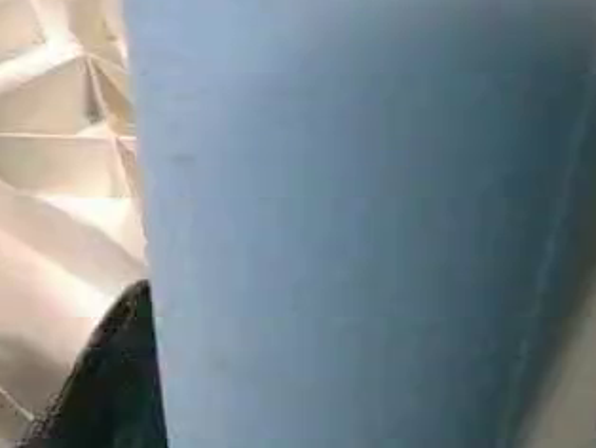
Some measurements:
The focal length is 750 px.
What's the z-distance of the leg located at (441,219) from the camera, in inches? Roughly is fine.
2 inches.

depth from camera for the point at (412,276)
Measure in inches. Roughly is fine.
2 inches.

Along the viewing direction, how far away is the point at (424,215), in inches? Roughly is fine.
2 inches.

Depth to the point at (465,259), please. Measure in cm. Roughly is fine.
5 centimeters.

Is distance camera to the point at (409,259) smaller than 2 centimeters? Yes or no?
No.

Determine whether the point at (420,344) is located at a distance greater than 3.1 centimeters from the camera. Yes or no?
Yes.

